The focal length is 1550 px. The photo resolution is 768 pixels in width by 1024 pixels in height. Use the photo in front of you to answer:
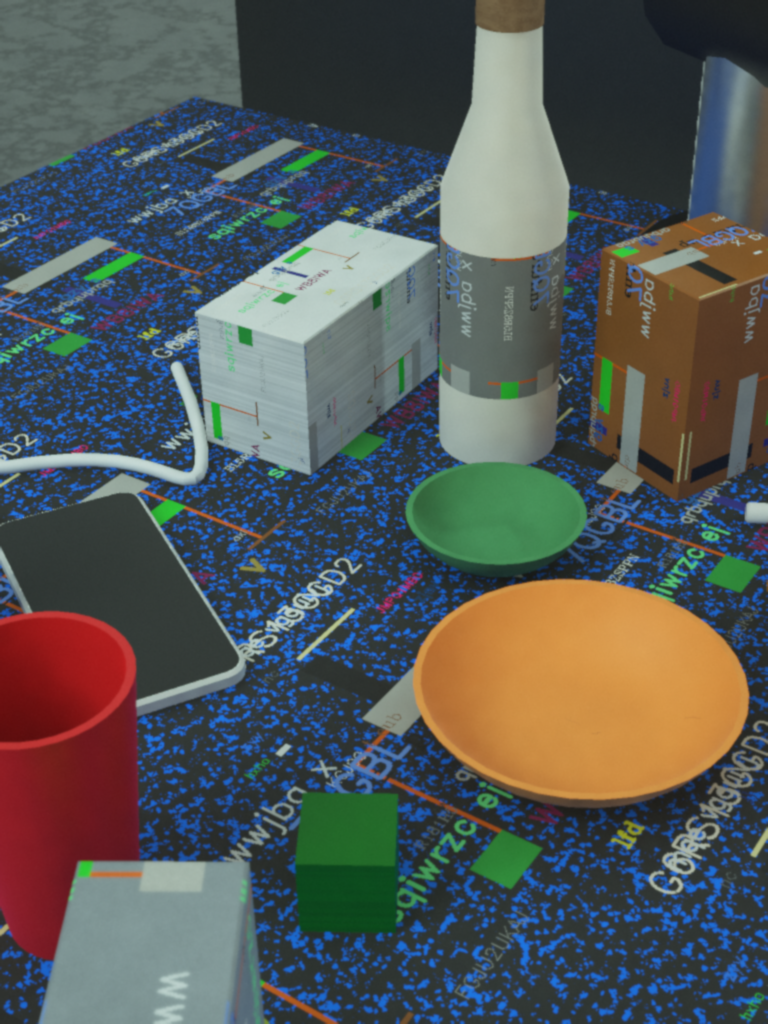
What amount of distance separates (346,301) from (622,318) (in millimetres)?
136

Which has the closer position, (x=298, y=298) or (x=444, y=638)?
(x=444, y=638)

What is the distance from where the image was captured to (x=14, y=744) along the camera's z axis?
461 mm

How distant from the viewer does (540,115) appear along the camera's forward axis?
69.5cm

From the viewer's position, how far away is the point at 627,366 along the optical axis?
74.6 cm

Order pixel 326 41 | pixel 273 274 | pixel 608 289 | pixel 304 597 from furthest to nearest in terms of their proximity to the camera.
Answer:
pixel 326 41, pixel 273 274, pixel 608 289, pixel 304 597

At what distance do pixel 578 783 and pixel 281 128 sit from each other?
2.354 feet

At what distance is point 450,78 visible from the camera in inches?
46.23

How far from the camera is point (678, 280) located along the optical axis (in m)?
0.703

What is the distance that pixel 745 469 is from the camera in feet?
2.521

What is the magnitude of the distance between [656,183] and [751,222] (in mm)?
282

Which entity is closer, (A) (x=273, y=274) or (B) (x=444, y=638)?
(B) (x=444, y=638)

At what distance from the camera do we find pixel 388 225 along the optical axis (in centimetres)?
102.1

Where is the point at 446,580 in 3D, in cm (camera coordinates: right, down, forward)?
(2.8, 3.1, 70.1)

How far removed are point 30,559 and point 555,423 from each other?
0.885 ft

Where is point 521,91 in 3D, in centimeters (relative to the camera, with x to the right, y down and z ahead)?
(6.1, -18.5, 68.3)

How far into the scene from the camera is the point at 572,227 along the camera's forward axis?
1.014m
